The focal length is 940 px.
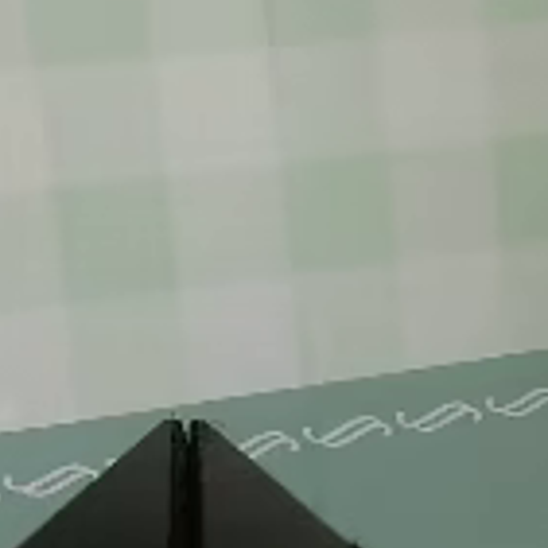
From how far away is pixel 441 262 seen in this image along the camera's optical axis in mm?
346

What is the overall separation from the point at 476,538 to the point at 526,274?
101 millimetres

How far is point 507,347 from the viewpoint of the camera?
35.5cm

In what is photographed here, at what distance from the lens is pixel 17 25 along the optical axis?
0.996ft

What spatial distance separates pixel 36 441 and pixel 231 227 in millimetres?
99

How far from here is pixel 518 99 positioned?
1.148 feet

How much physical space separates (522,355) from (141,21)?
0.604 feet

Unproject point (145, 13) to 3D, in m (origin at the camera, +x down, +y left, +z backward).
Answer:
(-0.087, 0.043, -0.314)

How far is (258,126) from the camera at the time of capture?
1.069 ft

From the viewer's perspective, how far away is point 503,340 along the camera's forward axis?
354 millimetres

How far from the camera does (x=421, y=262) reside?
34.4cm

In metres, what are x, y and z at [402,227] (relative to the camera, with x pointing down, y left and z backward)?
(-0.017, -0.046, -0.342)

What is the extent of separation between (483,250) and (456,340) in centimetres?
3.4

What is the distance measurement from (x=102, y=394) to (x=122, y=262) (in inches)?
1.81

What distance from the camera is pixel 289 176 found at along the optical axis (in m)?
0.330

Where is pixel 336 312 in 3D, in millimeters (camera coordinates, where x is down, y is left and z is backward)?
(14, -22, -337)

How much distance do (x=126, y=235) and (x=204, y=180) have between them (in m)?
0.033

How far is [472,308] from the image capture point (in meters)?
0.351
